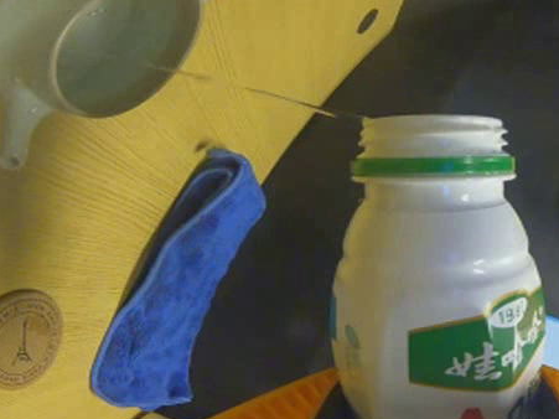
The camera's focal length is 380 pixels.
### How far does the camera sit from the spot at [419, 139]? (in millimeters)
87

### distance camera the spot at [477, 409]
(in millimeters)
78

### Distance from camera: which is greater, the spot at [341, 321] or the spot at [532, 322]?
spot at [341, 321]

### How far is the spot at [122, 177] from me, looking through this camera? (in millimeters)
233

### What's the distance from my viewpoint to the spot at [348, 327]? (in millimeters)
97

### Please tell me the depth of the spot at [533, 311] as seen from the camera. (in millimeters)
79

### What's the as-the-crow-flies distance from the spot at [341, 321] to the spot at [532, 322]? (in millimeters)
54

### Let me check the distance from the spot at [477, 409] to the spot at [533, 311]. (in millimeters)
36

